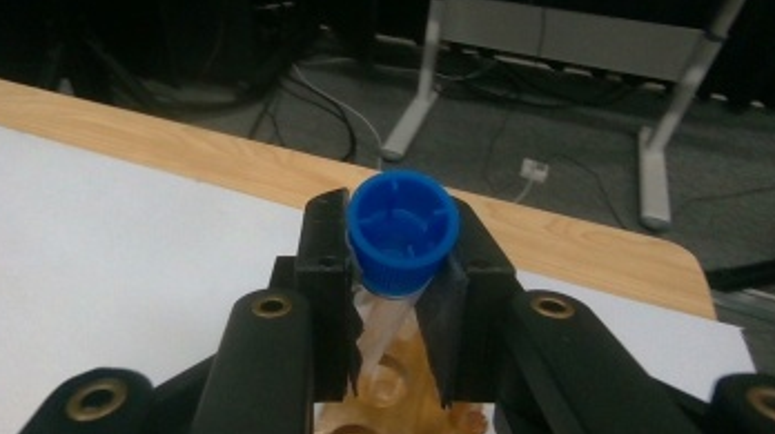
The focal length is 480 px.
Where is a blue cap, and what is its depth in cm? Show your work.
Pixel: (404, 221)
Edges: (403, 172), (403, 294)
Size in the image = 294 - 172 = 122 px
Real size ~ 2.2 cm
Depth = focal length * real size / size in the image = 480 * 2.2 / 122 = 8.7 cm
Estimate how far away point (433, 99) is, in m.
1.75
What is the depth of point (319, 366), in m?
0.08
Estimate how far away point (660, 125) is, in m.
1.45
